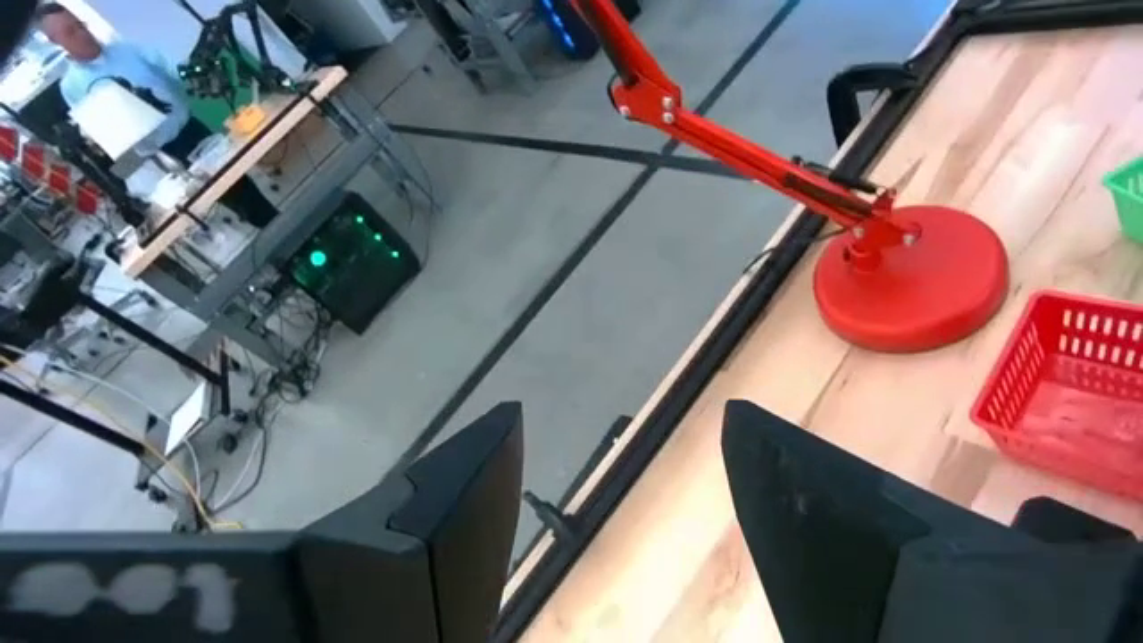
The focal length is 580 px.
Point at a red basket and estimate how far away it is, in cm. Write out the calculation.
Pixel: (1072, 365)
Edges: (1054, 471), (1083, 297)
Span in the image = sqrt((1083 - 1054)^2 + (471 - 297)^2) = 176 px
Actual span ≈ 11.7 cm
Distance = focal length * actual span / span in the image = 580 * 11.7 / 176 = 38.6 cm
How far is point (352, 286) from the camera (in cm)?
268.0
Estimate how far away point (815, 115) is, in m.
2.151
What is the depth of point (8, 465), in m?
3.526
